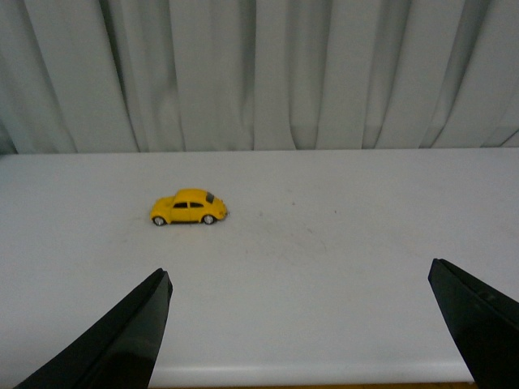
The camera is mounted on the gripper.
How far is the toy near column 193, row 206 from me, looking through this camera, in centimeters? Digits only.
47.2
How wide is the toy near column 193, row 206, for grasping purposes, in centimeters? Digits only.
5.0
